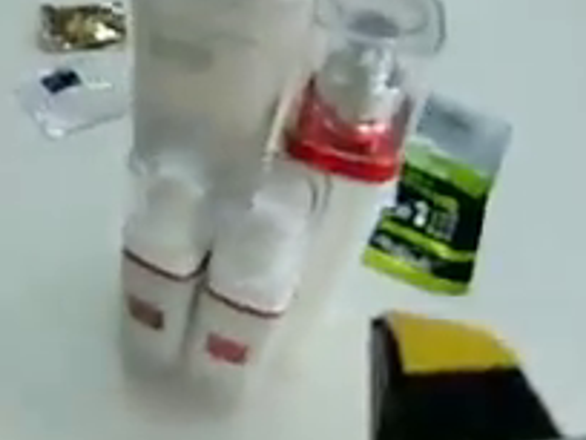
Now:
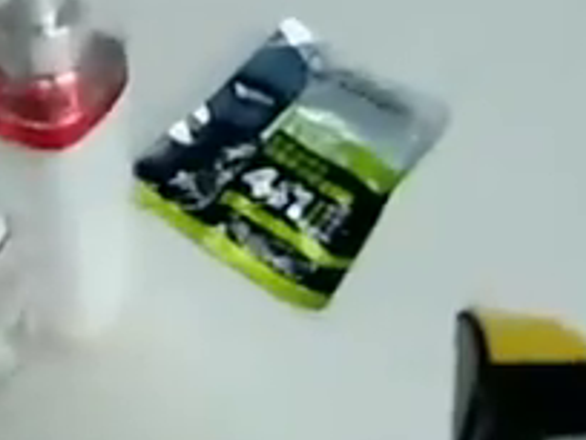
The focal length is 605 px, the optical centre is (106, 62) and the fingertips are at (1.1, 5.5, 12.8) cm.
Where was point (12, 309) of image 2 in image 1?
[277, 332]
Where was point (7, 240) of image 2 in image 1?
[305, 272]
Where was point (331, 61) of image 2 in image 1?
[410, 90]
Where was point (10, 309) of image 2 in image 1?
[279, 332]
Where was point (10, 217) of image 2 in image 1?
[307, 250]
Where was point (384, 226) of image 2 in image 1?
[489, 224]
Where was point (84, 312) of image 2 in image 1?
[316, 329]
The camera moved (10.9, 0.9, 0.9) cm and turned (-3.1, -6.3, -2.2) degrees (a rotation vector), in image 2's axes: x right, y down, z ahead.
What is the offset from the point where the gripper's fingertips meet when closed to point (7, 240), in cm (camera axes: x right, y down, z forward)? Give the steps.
Same point in image 1: (305, 272)
Lens distortion: significant, but it mostly cancels in the depth
Corrected for the turn = (305, 272) rotated by (3.1, 6.3, 2.2) degrees = (369, 253)
Shift in x = 369 - 7 = 362 px
Pixels from centre = 369 - 106 = 263 px
Depth = (focal length * move right - pixels from centre * move ahead) / shift = (605 * 10.9 - 263 * 0.9) / 362 = (6594.5 - 236.7) / 362 = 6357.8 / 362 = 17.6 cm
Right of the camera: about -3.0 cm
Down from the camera: about 5.4 cm
From the fingertips = (right, down, depth) - fingertips = (-3.0, 5.4, 17.6) - (1.1, 5.5, 12.8) = (-4.1, -0.1, 4.8) cm
Would closing now pinch that exact spot? no
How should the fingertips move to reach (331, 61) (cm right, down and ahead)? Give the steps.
Same point in image 1: (410, 90)
Lens distortion: too large to triangulate
Estimated depth: about 34.1 cm
Right of the camera: about 13.4 cm
Down from the camera: about 0.0 cm
From the fingertips = (right, down, depth) - fingertips = (13.4, 0.0, 34.1) - (1.1, 5.5, 12.8) = (12.3, -5.5, 21.3) cm
Would closing now pinch that exact spot? no
